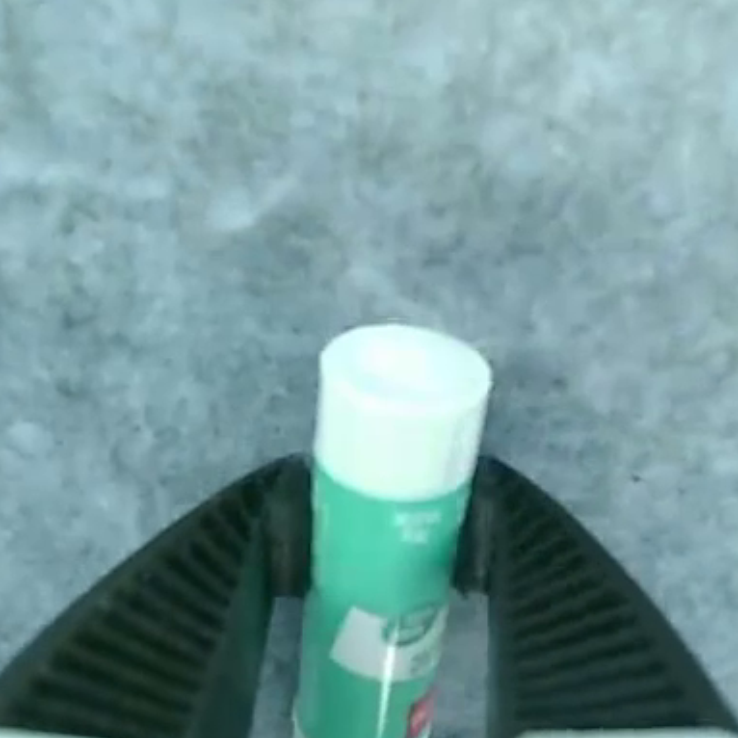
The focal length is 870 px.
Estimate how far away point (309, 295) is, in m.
0.107
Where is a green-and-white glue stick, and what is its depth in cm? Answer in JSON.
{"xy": [399, 417], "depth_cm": 9.4}
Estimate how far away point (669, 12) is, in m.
0.091
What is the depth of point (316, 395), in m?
0.113
